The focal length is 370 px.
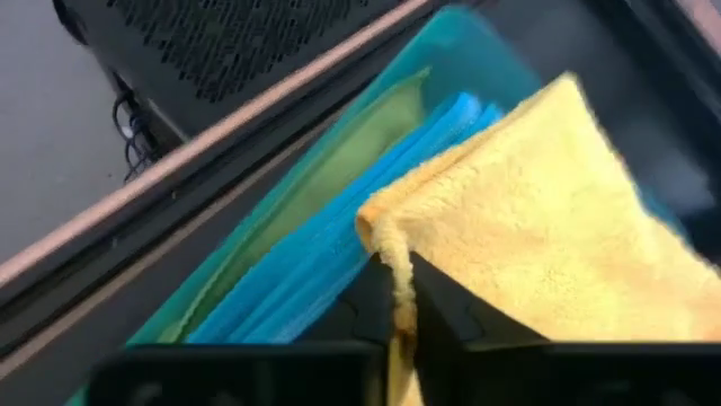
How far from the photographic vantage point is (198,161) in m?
0.168

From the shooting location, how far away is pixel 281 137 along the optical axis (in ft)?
0.605

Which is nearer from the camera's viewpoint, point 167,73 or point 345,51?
point 345,51

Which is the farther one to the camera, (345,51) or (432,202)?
(345,51)

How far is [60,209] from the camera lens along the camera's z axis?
0.845m

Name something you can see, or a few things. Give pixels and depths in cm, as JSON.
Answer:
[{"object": "yellow towel", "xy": [552, 227], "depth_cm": 14.4}]

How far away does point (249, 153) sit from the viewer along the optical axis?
0.177 metres

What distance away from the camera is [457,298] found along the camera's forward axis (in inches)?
2.91

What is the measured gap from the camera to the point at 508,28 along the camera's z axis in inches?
11.25

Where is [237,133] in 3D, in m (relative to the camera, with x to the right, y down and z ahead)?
(-0.062, -0.035, 0.177)

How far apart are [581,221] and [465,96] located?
0.234ft

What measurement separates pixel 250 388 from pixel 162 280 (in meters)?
0.145

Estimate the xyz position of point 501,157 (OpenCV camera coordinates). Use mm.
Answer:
(52, -19, 138)

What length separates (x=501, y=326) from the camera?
0.206 ft

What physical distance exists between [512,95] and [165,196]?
17.3 cm

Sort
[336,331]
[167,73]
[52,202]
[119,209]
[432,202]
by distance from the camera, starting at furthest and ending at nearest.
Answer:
[52,202] > [167,73] > [119,209] > [432,202] > [336,331]

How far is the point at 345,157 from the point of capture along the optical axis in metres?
0.153

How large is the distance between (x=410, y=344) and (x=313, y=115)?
0.138 meters
